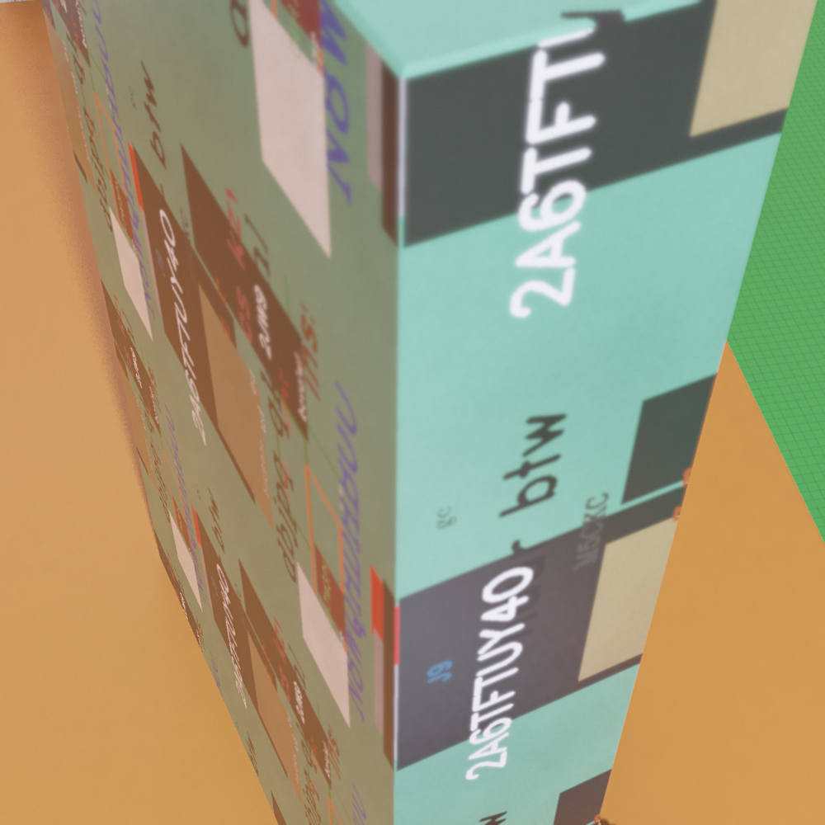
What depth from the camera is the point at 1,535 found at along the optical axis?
1.541 feet

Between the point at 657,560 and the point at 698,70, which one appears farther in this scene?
the point at 657,560

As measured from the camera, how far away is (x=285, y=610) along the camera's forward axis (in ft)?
0.88

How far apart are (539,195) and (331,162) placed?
0.080 ft

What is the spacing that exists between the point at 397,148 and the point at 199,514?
22.2cm

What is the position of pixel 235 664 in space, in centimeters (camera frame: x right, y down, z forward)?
(-5.0, 7.1, 36.7)

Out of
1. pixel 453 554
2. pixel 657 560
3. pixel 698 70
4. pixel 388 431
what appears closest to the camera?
pixel 698 70

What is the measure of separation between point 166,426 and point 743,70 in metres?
0.23

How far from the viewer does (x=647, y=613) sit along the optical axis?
0.22 meters

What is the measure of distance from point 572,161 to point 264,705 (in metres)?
0.23

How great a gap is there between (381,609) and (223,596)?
0.527ft

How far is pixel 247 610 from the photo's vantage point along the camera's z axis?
31.5 centimetres

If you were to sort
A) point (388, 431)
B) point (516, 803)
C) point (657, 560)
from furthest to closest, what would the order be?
point (516, 803)
point (657, 560)
point (388, 431)

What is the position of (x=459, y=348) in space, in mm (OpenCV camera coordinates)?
(5, -7, 152)

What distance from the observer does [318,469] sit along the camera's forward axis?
0.20 metres

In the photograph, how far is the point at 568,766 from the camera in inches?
10.03

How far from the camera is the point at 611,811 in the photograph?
1.316 feet

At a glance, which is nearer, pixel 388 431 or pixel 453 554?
pixel 388 431

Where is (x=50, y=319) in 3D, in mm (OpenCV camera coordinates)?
(-152, -39, 547)

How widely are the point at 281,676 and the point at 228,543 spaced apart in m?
0.03

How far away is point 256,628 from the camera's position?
311 mm

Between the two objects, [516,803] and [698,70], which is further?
[516,803]

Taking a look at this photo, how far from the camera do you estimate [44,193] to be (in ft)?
1.98
